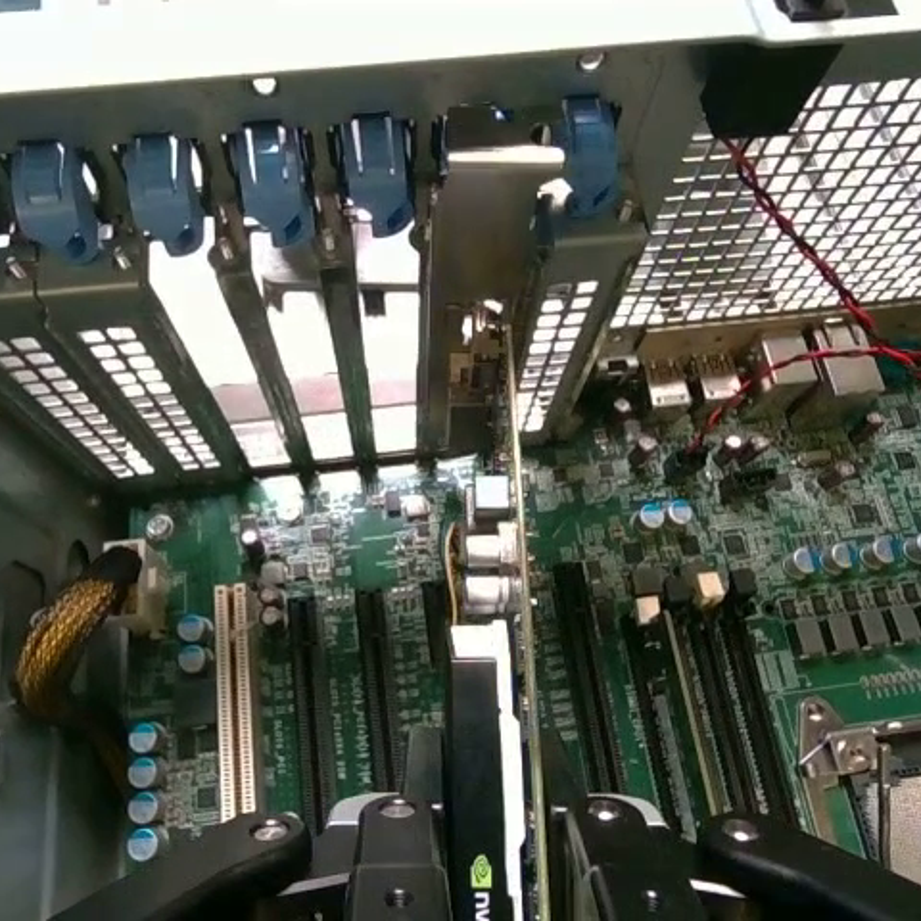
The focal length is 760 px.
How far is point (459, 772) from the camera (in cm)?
11.5
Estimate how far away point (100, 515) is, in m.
0.238
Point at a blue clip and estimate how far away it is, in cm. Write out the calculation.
Pixel: (54, 200)
Edge pixels: (40, 143), (66, 259)
Size in pixels = sqrt((66 - 40)^2 + (259 - 143)^2) = 119 px
Physical size: about 2.0 cm
Depth = focal length * physical size / size in pixels = 760 * 2.0 / 119 = 12.8 cm
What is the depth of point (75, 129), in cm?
13.4
